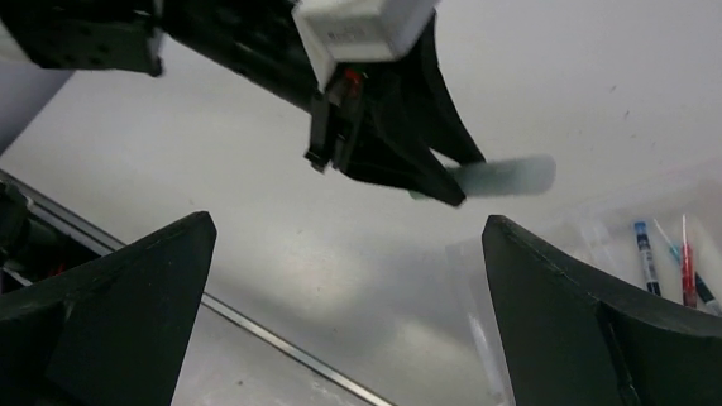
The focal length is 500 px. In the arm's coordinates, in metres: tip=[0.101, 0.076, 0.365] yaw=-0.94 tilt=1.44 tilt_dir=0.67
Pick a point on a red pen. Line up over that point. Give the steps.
Red pen: at (689, 283)
Going straight down, the gripper lands at: (472, 388)
Gap right in the picture ~ 0.192 m
Gap up in the picture ~ 0.073 m
Picture right, in the arm's axes = (cos(yaw), sin(yaw)) = (cos(-0.94), sin(-0.94)) = (0.590, -0.808)
Picture up, in the arm's axes = (-sin(yaw), cos(yaw)) = (0.808, 0.590)
Move = gap right * picture right + gap up * picture up = 0.192 * (0.590, -0.808) + 0.073 * (0.808, 0.590) = (0.172, -0.112) m
New position = tip + move = (0.101, 0.076) + (0.172, -0.112) = (0.273, -0.036) m
Distance to move = sqrt(0.172**2 + (-0.112)**2) = 0.205 m
Lined up before moving (within 0.02 m)? 0.205 >= 0.02, so no
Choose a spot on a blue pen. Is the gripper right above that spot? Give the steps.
Blue pen: at (648, 262)
Going straight down, the gripper lands at: (472, 388)
Gap right in the picture ~ 0.167 m
Gap up in the picture ~ 0.097 m
Picture right, in the arm's axes = (cos(yaw), sin(yaw)) = (cos(-0.94), sin(-0.94)) = (0.590, -0.808)
Picture up, in the arm's axes = (-sin(yaw), cos(yaw)) = (0.808, 0.590)
Move = gap right * picture right + gap up * picture up = 0.167 * (0.590, -0.808) + 0.097 * (0.808, 0.590) = (0.177, -0.078) m
New position = tip + move = (0.101, 0.076) + (0.177, -0.078) = (0.278, -0.002) m
Distance to move = sqrt(0.177**2 + (-0.078)**2) = 0.193 m
Lined up (within 0.02 m)? 0.193 >= 0.02, so no
